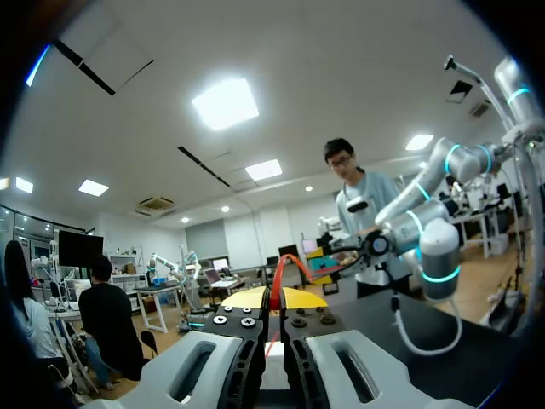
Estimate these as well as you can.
Okay, the point at (x=186, y=256) versus the point at (x=392, y=164): which one's closer to the camera? Return JSON. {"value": "point at (x=186, y=256)"}
What depth would a depth sensor at the camera report for the point at (x=201, y=147), in feet? No need to be exact. Return JSON. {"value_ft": 7}
depth of the point at (x=258, y=258)
(in feet) No need to be exact. Return JSON. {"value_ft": 17}
Distance of the point at (x=201, y=147) relative to the point at (x=182, y=119), in feet? No need to be exact. Return JSON. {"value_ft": 2}
Is the point at (x=182, y=119) nearer to the camera than the point at (x=366, y=141), or the other way round? Return JSON. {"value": "point at (x=182, y=119)"}
So is the point at (x=238, y=194) further from the camera than 19 feet, would you say? Return JSON. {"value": false}
